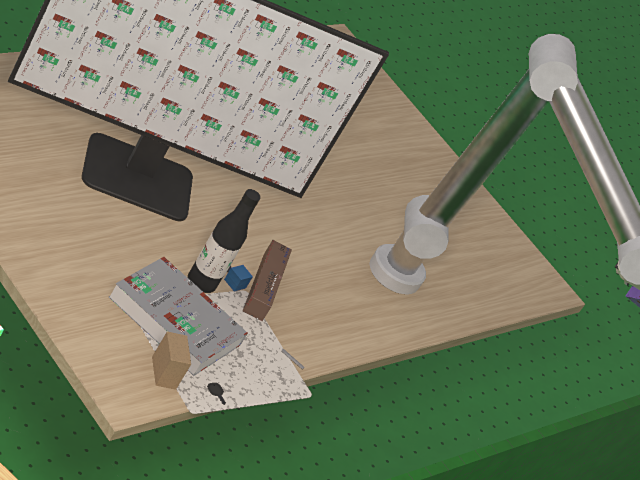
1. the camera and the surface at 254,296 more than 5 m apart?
No
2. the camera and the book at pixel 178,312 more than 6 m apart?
No
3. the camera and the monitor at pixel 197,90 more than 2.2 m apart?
Yes
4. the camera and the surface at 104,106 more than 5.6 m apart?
No
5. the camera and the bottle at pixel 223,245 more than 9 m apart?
No
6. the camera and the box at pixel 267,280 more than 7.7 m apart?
No
